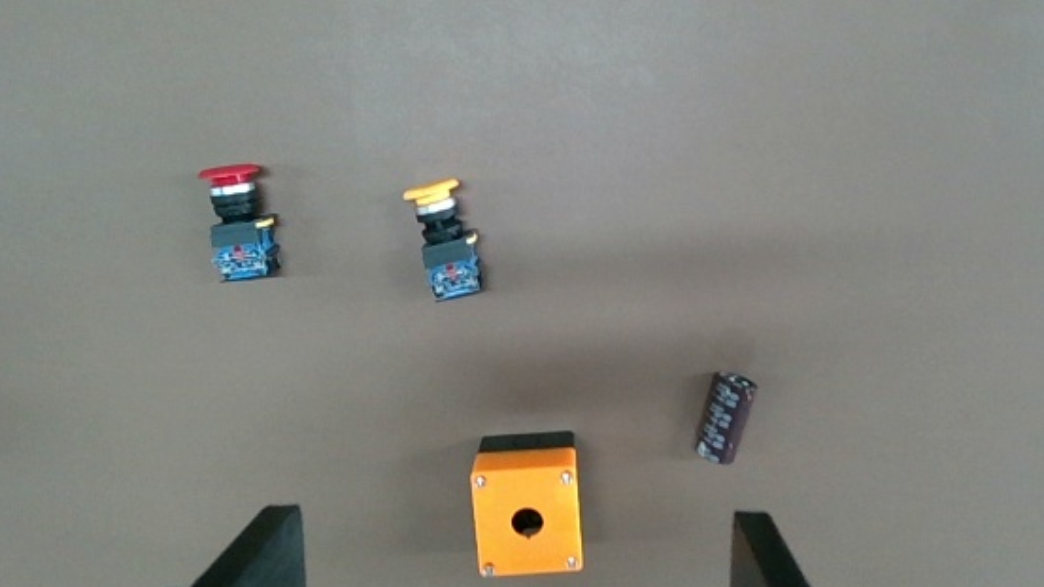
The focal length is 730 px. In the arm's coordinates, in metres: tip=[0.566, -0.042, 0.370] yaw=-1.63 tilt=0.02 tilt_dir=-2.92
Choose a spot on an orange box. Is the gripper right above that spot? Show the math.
Orange box: at (523, 472)
Spot straight below the gripper: (549, 275)
Gap right in the picture: about -0.019 m
Gap up in the picture: about -0.126 m
Picture right, in the arm's axes = (cos(yaw), sin(yaw)) = (cos(-1.63), sin(-1.63)) = (-0.059, -0.998)
Picture up, in the arm's axes = (-sin(yaw), cos(yaw)) = (0.998, -0.059)
Move = gap right * picture right + gap up * picture up = -0.019 * (-0.059, -0.998) + (-0.126) * (0.998, -0.059) = (-0.125, 0.026) m
Goal = tip + move = (0.566, -0.042) + (-0.125, 0.026) = (0.441, -0.016) m
Distance to move = sqrt((-0.125)^2 + 0.026^2) = 0.128 m
Lined up (within 0.02 m)? 0.128 >= 0.02, so no
